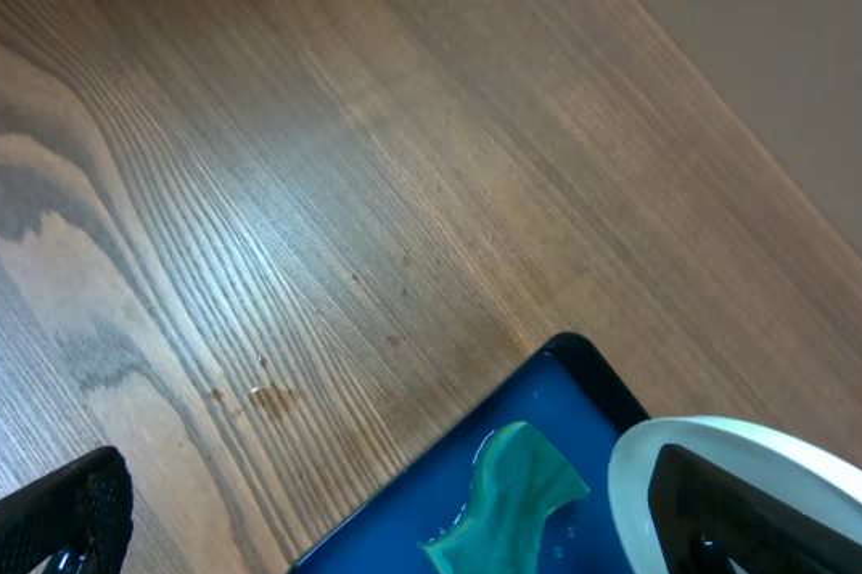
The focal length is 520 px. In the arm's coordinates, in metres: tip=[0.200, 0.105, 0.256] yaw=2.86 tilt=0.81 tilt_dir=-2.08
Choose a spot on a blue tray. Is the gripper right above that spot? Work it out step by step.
Blue tray: pixel (563, 393)
Going straight down, the gripper lands at: (296, 468)
Gap right in the image ≈ 0.200 m
Gap up in the image ≈ 0.056 m
Image right, in the arm's axes = (cos(yaw), sin(yaw)) = (cos(2.86), sin(2.86)) = (-0.961, 0.278)
Image up, in the arm's axes = (-sin(yaw), cos(yaw)) = (-0.278, -0.961)
Move = gap right · image right + gap up · image up = 0.200 · (-0.961, 0.278) + 0.056 · (-0.278, -0.961) = (-0.208, 0.002) m
New position = tip + move = (0.200, 0.105) + (-0.208, 0.002) = (-0.008, 0.107) m
Distance to move = √((-0.208)² + 0.002²) = 0.208 m
Lined up (within 0.02 m)? 0.208 ≥ 0.02, so no
